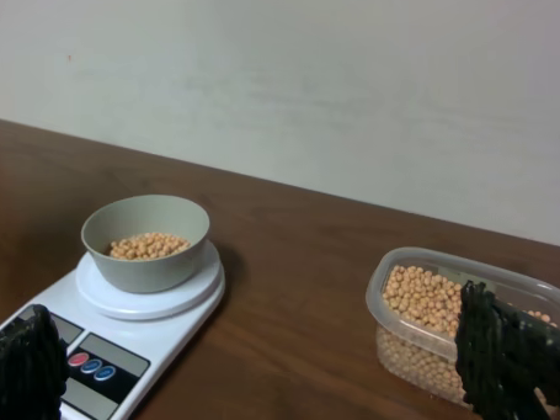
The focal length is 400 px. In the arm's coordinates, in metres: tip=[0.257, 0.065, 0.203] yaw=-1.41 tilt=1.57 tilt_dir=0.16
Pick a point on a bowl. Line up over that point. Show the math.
Bowl: at (168, 214)
Spot straight below the gripper: below the image
Offset right in the image ≈ -0.083 m
Offset up in the image ≈ 0.316 m
Image right, in the arm's axes = (cos(yaw), sin(yaw)) = (cos(-1.41), sin(-1.41)) = (0.160, -0.987)
Image up, in the arm's axes = (-sin(yaw), cos(yaw)) = (0.987, 0.160)
Move = offset right × image right + offset up × image up = -0.083 × (0.160, -0.987) + 0.316 × (0.987, 0.160) = (0.299, 0.132) m
Goal = tip + move = (0.257, 0.065) + (0.299, 0.132) = (0.556, 0.197) m
Length of the move = √(0.299² + 0.132²) = 0.327 m
Lined up before moving (within 0.02 m)? 0.327 ≥ 0.02, so no
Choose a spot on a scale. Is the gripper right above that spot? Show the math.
Scale: at (126, 331)
Spot straight below the gripper: below the image
Offset right in the image ≈ -0.098 m
Offset up in the image ≈ 0.192 m
Image right, in the arm's axes = (cos(yaw), sin(yaw)) = (cos(-1.41), sin(-1.41)) = (0.160, -0.987)
Image up, in the arm's axes = (-sin(yaw), cos(yaw)) = (0.987, 0.160)
Move = offset right × image right + offset up × image up = -0.098 × (0.160, -0.987) + 0.192 × (0.987, 0.160) = (0.174, 0.127) m
Goal = tip + move = (0.257, 0.065) + (0.174, 0.127) = (0.431, 0.192) m
Length of the move = √(0.174² + 0.127²) = 0.215 m
Lined up (within 0.02 m)? 0.215 ≥ 0.02, so no
